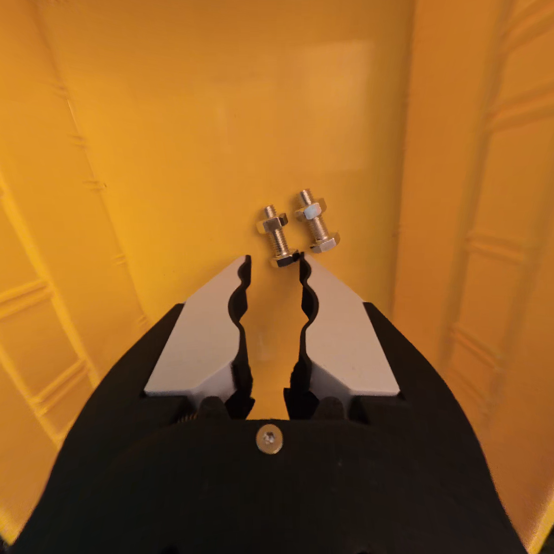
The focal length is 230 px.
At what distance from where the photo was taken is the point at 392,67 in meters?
0.121

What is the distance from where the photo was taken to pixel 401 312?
0.160m

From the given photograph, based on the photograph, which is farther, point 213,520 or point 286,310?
point 286,310

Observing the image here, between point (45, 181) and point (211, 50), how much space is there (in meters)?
0.104

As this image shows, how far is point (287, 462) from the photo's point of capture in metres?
0.047

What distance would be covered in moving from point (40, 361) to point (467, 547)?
152 mm

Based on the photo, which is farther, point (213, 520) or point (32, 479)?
point (32, 479)

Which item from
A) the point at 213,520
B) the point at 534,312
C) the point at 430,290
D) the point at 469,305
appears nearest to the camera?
the point at 213,520

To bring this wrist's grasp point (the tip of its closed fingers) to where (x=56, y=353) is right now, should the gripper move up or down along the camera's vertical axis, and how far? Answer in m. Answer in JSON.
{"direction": "down", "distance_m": 0.051}

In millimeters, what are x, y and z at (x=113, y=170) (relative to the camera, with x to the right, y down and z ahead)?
(-97, -63, 138)

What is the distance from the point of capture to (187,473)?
0.045 m

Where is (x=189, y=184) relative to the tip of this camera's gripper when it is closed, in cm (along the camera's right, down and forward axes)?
(-5.2, -4.2, -1.2)

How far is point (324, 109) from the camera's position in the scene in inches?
5.01

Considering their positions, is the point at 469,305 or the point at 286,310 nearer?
the point at 469,305

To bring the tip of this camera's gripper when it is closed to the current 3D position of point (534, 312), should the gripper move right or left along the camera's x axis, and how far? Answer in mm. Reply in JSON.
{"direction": "right", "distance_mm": 91}

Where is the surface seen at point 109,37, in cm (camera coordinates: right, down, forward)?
(-8.4, -12.0, 11.7)

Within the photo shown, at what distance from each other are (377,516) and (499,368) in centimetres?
9.4

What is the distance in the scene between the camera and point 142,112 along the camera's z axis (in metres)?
0.128

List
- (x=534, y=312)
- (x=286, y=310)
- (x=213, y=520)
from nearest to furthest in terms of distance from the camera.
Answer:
(x=213, y=520) < (x=534, y=312) < (x=286, y=310)

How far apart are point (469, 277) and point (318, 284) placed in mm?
68

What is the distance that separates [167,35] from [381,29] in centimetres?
10.6

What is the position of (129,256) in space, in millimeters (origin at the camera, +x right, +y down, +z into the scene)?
(-98, -14, 155)

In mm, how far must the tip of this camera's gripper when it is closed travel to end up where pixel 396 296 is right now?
90

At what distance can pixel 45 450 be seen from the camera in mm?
104

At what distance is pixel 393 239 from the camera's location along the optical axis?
0.152m

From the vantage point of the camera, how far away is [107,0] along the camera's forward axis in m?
0.112
